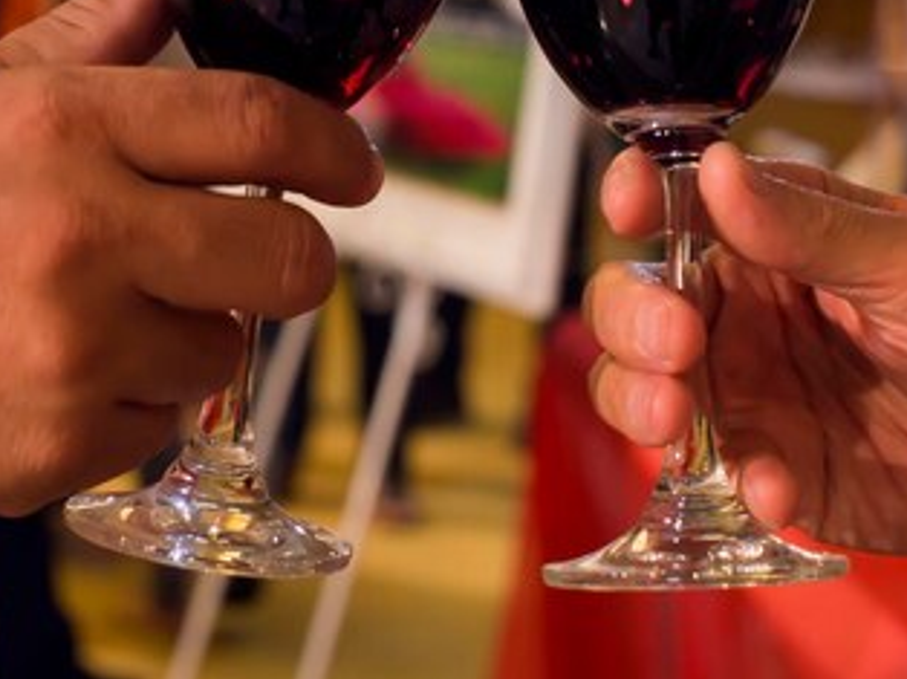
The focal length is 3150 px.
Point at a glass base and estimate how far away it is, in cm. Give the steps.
Position in the image: (694, 553)
Edges: (541, 570), (842, 556)
Size in pixels = sqrt((842 - 541)^2 + (570 - 556)^2) = 301 px
Real size ≈ 6.0 cm
Distance = focal length * real size / size in pixels = 3150 * 6.0 / 301 = 62.8 cm
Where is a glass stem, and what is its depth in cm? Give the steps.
Position in the image: (688, 281)
Edges: (680, 160), (697, 492)
Size in pixels = sqrt((697 - 680)^2 + (492 - 160)^2) = 332 px
Real size ≈ 6.9 cm
Distance = focal length * real size / size in pixels = 3150 * 6.9 / 332 = 65.5 cm
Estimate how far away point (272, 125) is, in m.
0.594
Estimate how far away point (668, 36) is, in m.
0.637
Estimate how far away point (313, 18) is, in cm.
62.4
